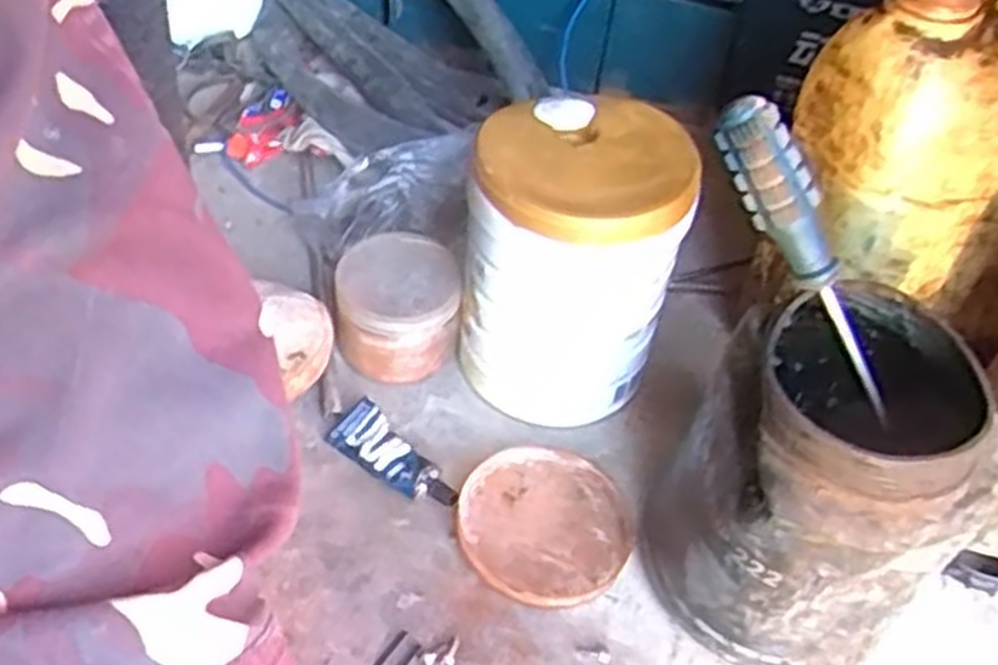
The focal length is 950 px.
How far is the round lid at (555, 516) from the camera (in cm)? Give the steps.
Opposite edges: (455, 529), (633, 529)
Real size ≈ 10.6 cm
Size in the image = 633 - 455 = 178 px
Depth = focal length * real size / size in the image = 950 * 10.6 / 178 = 56.6 cm
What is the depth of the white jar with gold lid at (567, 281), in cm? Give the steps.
Opposite edges: (575, 96), (575, 427)
Real size ≈ 20.5 cm
Size in the image = 427 - 96 = 331 px
Depth = focal length * real size / size in the image = 950 * 20.5 / 331 = 58.8 cm
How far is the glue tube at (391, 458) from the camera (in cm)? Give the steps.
Opposite edges: (350, 408), (449, 507)
Real size ≈ 8.7 cm
Size in the image = sqrt((449 - 350)^2 + (507 - 408)^2) = 140 px
Depth = focal length * real size / size in the image = 950 * 8.7 / 140 = 59.0 cm
